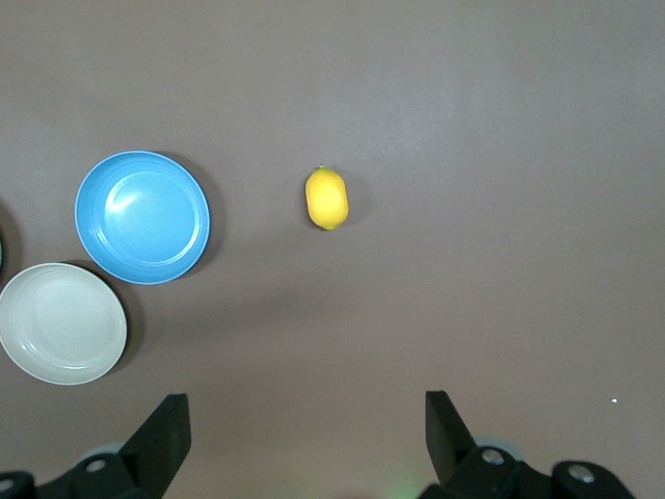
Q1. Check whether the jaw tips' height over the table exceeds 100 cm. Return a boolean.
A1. false

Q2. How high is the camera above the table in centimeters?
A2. ~62.0 cm

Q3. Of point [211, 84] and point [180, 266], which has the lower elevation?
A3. point [211, 84]

